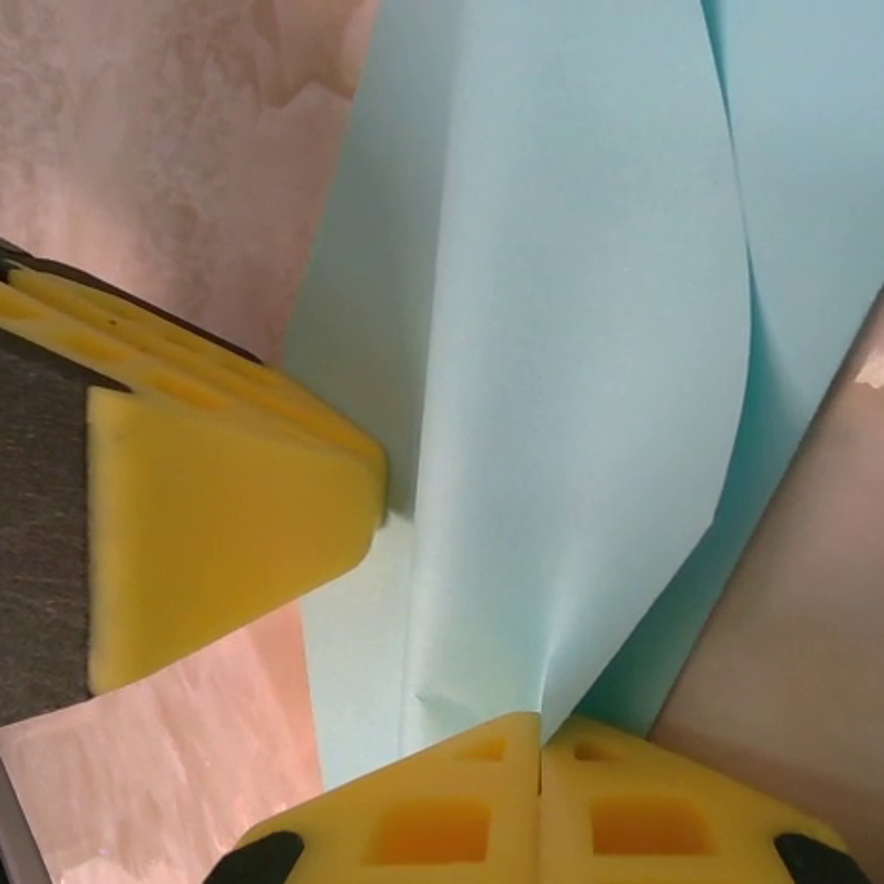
Operator: What left-right shift would put the TCP in line with the paper seen at <852, 96>?
Robot: 2.8 cm to the right
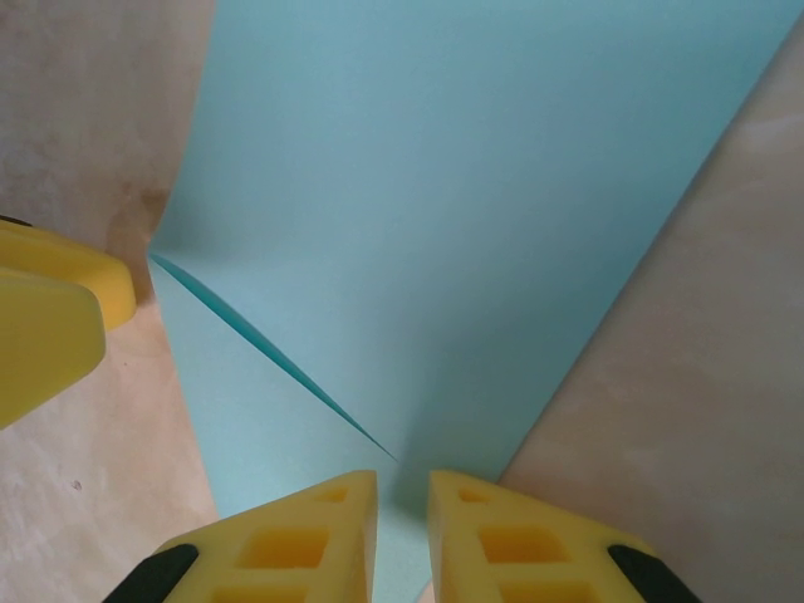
Operator: What left-right shift would put the TCP in line with the thin turquoise-blue paper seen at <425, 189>?
Robot: 0.4 cm to the right
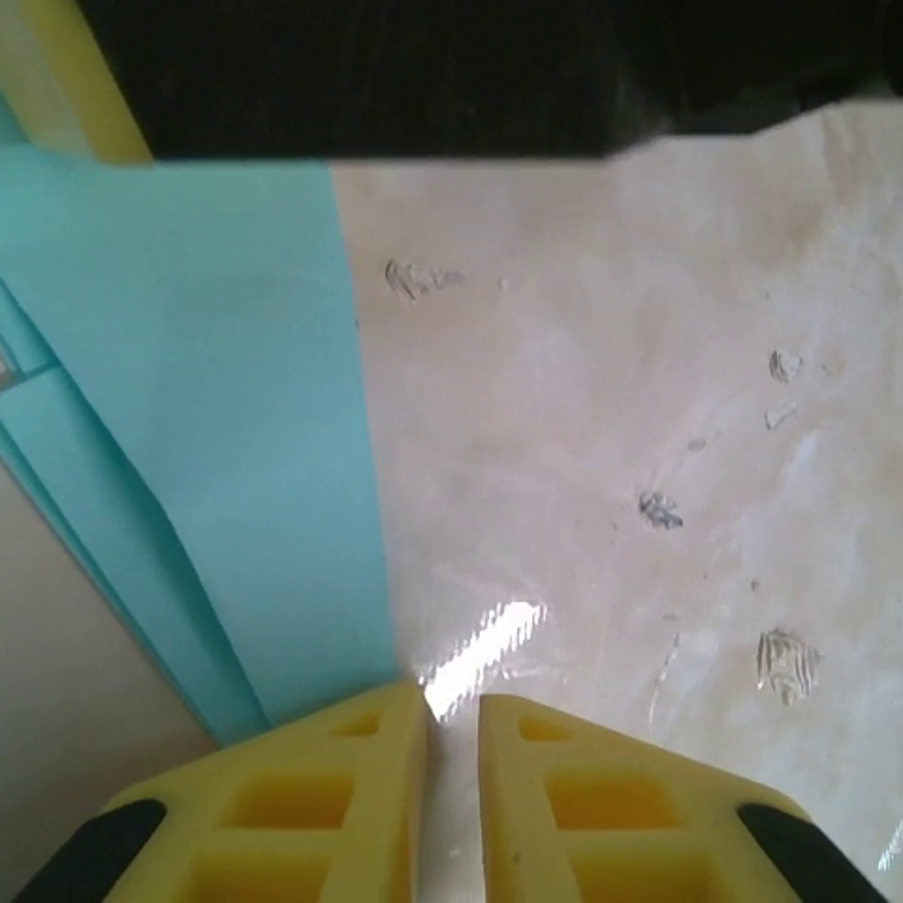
Operator: What left-right shift would put the TCP in line with the blue paper seen at <36, 424>?
Robot: 4.4 cm to the left
